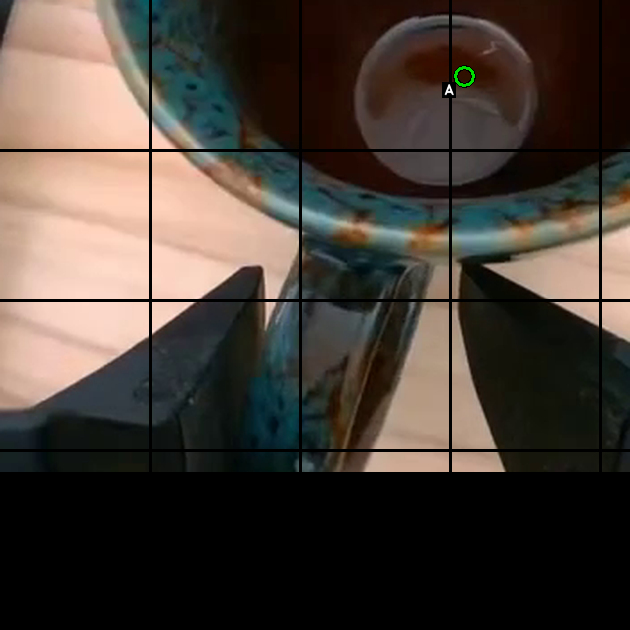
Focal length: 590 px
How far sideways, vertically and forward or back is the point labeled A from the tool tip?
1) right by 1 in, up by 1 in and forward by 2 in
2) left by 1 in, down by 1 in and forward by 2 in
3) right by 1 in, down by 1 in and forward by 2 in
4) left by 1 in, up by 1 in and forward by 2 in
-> 1)
